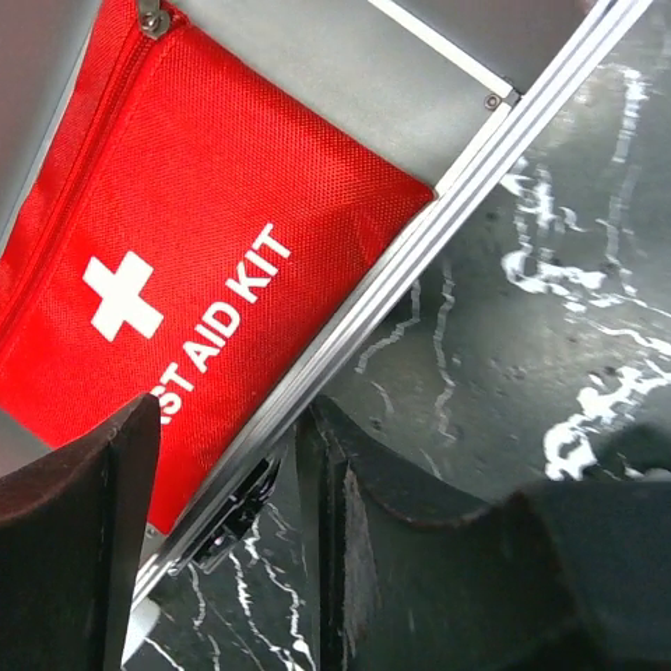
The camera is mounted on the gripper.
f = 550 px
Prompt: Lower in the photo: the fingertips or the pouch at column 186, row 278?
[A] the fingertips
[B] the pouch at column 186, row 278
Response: [A]

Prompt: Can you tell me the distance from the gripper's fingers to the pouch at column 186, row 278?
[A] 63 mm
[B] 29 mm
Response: [A]

